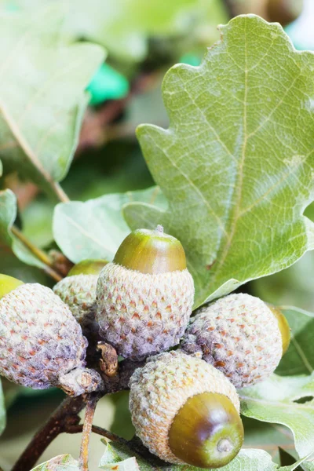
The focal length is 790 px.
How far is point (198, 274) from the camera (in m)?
0.173
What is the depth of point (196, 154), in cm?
16.5
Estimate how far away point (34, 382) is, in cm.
14.4
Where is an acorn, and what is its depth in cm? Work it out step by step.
Pixel: (144, 294)
Edge pixels: (133, 359), (158, 225)
Size in pixels = sqrt((158 - 133)**2 + (359 - 225)**2) = 136 px
Real size ~ 2.4 cm
Distance from the camera = focal length * real size / size in pixels = 790 * 2.4 / 136 = 13.9 cm
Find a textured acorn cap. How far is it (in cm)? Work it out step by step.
Pixel: (170, 396)
Edge pixels: (136, 434), (202, 360)
Size in pixels = sqrt((202 - 136)**2 + (434 - 360)**2) = 99 px
Real size ~ 1.7 cm
Distance from the camera = focal length * real size / size in pixels = 790 * 1.7 / 99 = 13.6 cm
